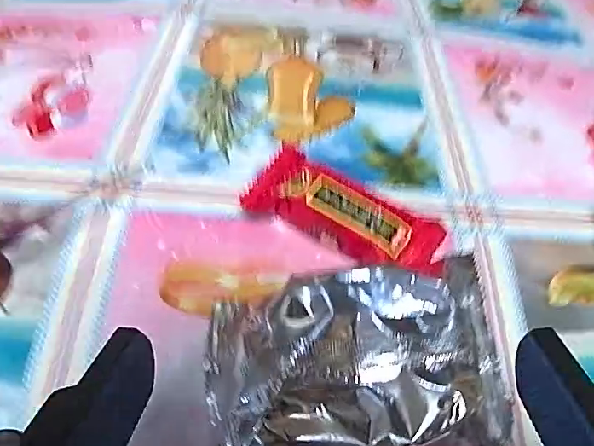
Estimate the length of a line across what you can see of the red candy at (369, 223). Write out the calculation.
Actual size ~ 6.9 cm
Endpoints: (259, 174), (434, 253)
Size in the image = sqrt((434 - 259)**2 + (253 - 174)**2) = 192 px
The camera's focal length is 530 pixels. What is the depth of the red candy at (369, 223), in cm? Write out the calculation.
Depth = focal length * actual size / size in the image = 530 * 6.9 / 192 = 19.0 cm
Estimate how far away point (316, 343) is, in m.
0.138
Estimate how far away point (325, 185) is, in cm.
18.6
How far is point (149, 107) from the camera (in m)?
0.231
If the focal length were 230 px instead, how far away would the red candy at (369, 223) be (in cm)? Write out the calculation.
Depth = focal length * actual size / size in the image = 230 * 6.9 / 192 = 8.3 cm
